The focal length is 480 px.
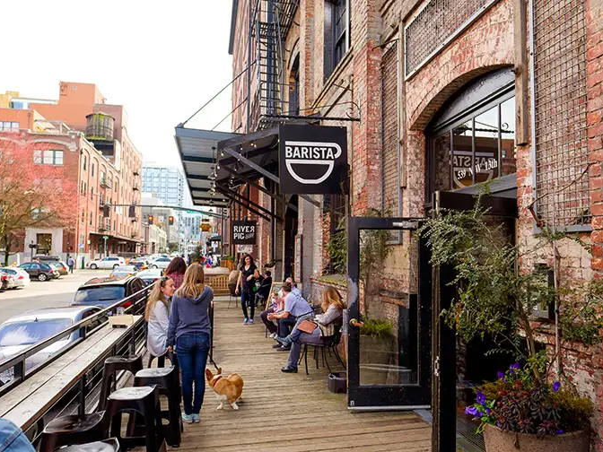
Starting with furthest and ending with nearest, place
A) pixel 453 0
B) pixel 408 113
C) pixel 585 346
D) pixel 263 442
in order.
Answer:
pixel 408 113
pixel 453 0
pixel 263 442
pixel 585 346

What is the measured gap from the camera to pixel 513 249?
3.48 m

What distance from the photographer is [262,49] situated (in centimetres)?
1683

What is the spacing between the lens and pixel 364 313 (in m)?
6.97

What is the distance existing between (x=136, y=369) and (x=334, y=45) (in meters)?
9.12

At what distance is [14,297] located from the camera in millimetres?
23446

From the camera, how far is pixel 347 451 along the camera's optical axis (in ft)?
15.2

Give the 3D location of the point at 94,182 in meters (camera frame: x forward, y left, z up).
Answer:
(62.05, 26.45, 5.57)

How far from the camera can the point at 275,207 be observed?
18.8 meters

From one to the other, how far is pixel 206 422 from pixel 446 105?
501 cm

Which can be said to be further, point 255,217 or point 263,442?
point 255,217

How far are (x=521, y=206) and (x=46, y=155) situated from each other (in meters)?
58.9

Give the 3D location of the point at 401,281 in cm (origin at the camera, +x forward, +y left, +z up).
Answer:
(706, -149, -82)

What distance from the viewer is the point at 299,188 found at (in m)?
7.85

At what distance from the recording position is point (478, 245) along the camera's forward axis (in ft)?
12.1

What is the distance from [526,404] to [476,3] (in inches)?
169

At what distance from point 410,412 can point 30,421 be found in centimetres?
401

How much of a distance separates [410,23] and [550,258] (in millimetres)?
4461

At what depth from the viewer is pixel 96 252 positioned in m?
65.0

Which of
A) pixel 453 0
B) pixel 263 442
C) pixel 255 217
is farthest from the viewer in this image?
pixel 255 217

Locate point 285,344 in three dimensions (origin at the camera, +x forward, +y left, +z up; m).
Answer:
(9.04, 0.29, -2.25)

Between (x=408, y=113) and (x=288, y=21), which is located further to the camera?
(x=288, y=21)

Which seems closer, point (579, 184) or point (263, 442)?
point (579, 184)
